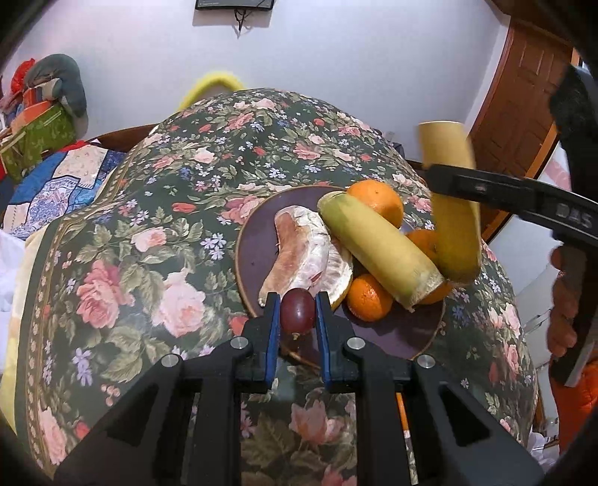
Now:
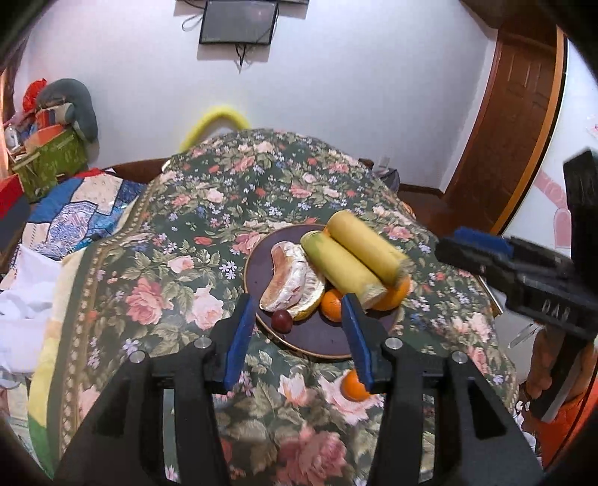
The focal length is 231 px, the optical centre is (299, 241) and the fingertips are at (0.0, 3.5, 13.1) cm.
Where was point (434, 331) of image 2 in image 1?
[476, 326]
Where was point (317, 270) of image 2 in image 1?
[342, 246]
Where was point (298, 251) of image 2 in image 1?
[315, 218]
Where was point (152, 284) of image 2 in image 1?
[109, 269]
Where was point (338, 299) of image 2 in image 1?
[372, 289]
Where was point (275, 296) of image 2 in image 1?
[284, 286]
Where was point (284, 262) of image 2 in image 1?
[295, 234]
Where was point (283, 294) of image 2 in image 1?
[296, 283]
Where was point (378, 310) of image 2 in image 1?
[424, 304]
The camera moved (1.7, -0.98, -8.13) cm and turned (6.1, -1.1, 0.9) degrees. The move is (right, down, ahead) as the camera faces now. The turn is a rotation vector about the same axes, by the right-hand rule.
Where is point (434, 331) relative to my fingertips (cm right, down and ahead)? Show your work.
Match in image 1: (476, 326)
Lens distortion: too large to triangulate
Estimated depth ≈ 24.2 cm
Right of the camera ≈ 17.2 cm
Down from the camera ≈ 11.5 cm
Offset = (right, down, depth) - fingertips = (17.2, 11.5, 24.2) - (0.0, 3.5, 13.1) = (17.2, 8.0, 11.1) cm
Would the fingertips close on that exact spot? no
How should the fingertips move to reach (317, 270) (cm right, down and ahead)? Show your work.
Match in image 1: (342, 246)
Lens distortion: small
Corrected for the turn = (342, 246) rotated by (-6.1, 1.1, -0.9) degrees = (347, 270)
Parallax in x = 347 - 317 = 30 px
Pixels from centre = 347 - 299 = 48 px
Depth = (focal length × move right - pixels from centre × move ahead) / parallax = (231 × 1.7 - 48 × (-8.13)) / 30 = (392.7 - (-390.24)) / 30 = 782.94 / 30 = 26.1 cm
Right of the camera = (x - centre x) × depth / focal length = (317 - 299) × 26.1 / 231 = 2.0 cm
Down from the camera = (y - centre y) × depth / focal length = (270 - 241) × 26.1 / 231 = 3.3 cm
Offset = (right, down, depth) - fingertips = (2.0, 3.3, 26.1) - (0.0, 3.5, 13.1) = (2.0, -0.2, 13.0) cm
Would the fingertips close on that exact spot? no
